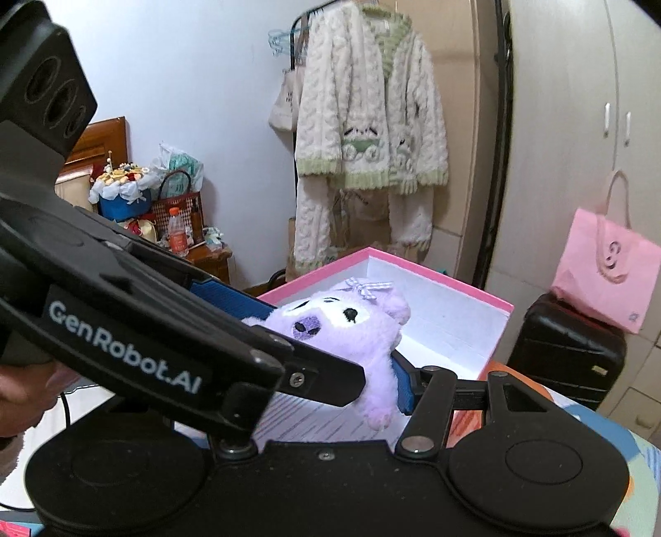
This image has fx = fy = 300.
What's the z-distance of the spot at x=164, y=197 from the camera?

1052 mm.

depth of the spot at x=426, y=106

872 mm.

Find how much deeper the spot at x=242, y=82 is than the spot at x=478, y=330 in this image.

783 mm.

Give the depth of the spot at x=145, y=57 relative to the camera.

810 mm.

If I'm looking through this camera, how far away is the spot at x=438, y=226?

1188 mm.

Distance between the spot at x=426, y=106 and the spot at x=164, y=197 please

1022 mm.

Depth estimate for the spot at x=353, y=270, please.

393 mm.

